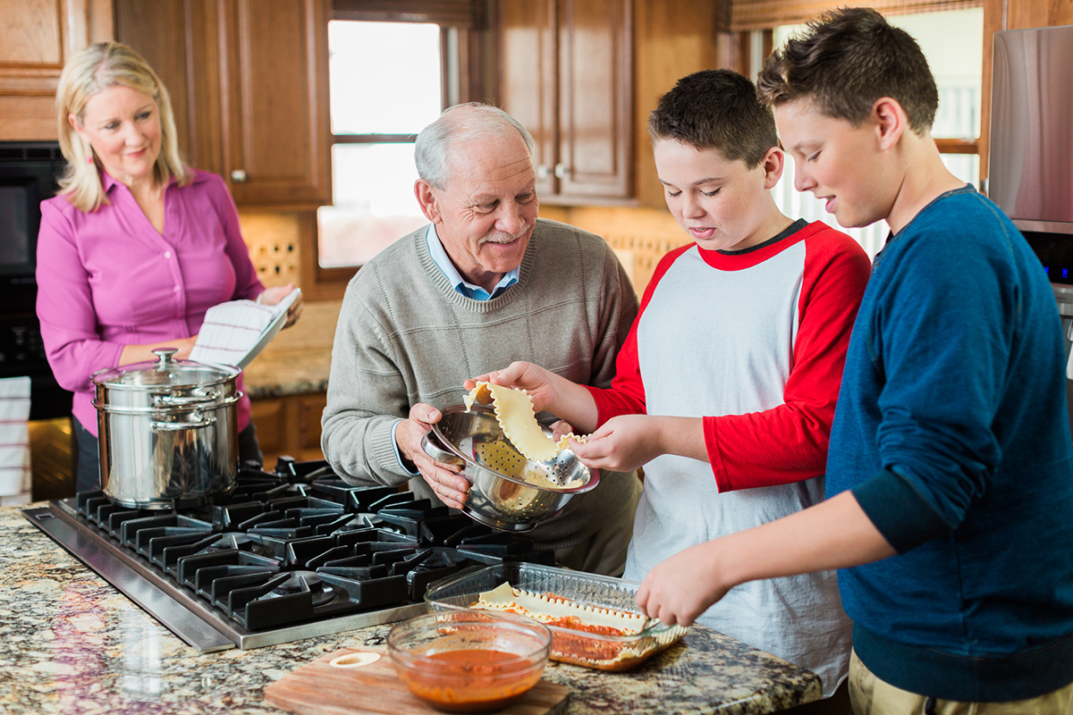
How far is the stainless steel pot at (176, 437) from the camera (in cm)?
165.8
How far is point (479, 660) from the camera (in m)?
1.03
